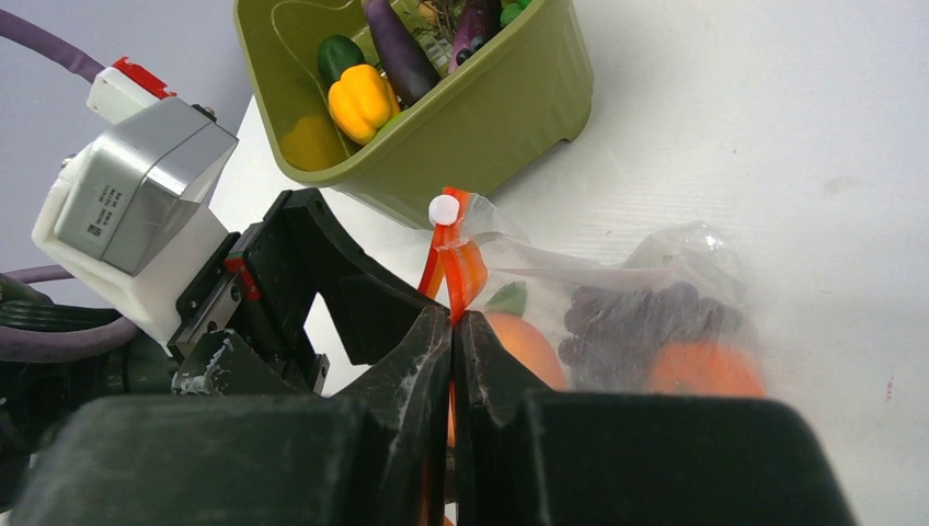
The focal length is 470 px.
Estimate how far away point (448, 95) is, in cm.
32.3
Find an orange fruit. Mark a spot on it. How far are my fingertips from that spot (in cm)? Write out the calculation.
Where the fingertips would meet: pixel (452, 318), depth ≈ 14.9 cm
Orange fruit: pixel (701, 370), depth ≈ 32.5 cm
Forward = object depth - fingertip depth = 32.5 - 14.9 = 17.6 cm
Right of the fingertips ≈ 16.9 cm
Down from the fingertips ≈ 5.8 cm
Straight-line distance = sqrt(forward^2 + right^2 + down^2) = sqrt(17.6^2 + 16.9^2 + 5.8^2) = 25.1 cm
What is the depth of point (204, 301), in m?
0.17
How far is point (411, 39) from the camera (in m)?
0.52
